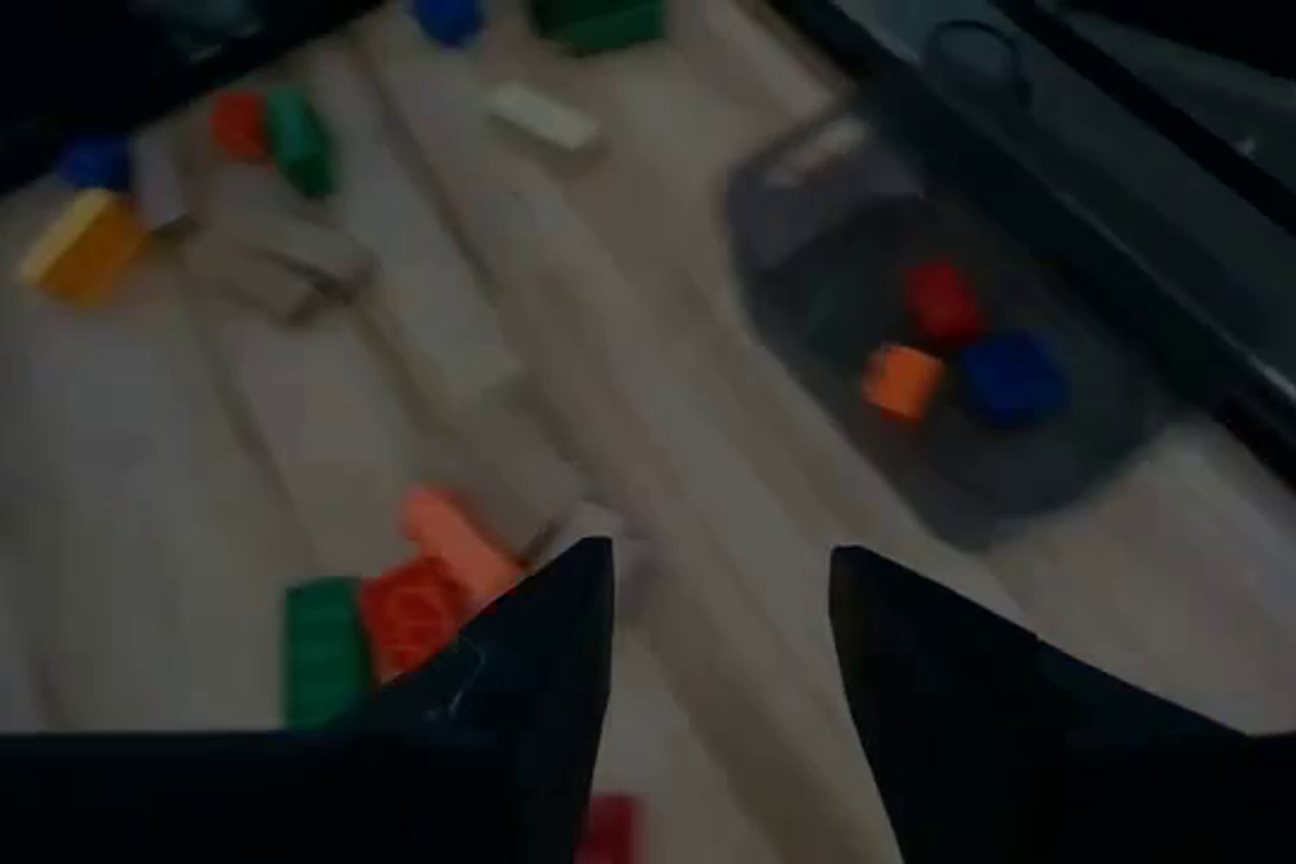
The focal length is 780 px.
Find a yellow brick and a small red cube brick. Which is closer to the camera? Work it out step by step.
Yellow brick: pixel (82, 253), depth ≈ 43.7 cm
Small red cube brick: pixel (942, 298), depth ≈ 35.7 cm
Compare the depths: 35.7 < 43.7
Closer: small red cube brick
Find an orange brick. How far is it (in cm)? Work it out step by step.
Position in the image: (903, 375)
Edge pixels: (869, 369), (932, 394)
Apparent size = sqrt((932 - 869)^2 + (394 - 369)^2) = 68 px
True size ≈ 3.0 cm
Depth = focal length * true size / apparent size = 780 * 3.0 / 68 = 34.4 cm
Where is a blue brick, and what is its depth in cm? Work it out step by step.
Position in the image: (1016, 382)
Edge pixels: (990, 336), (1032, 420)
Apparent size = sqrt((1032 - 990)^2 + (420 - 336)^2) = 94 px
True size ≈ 4.2 cm
Depth = focal length * true size / apparent size = 780 * 4.2 / 94 = 34.9 cm
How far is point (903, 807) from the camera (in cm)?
8.3
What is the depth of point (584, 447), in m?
0.383
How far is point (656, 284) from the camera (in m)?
0.418
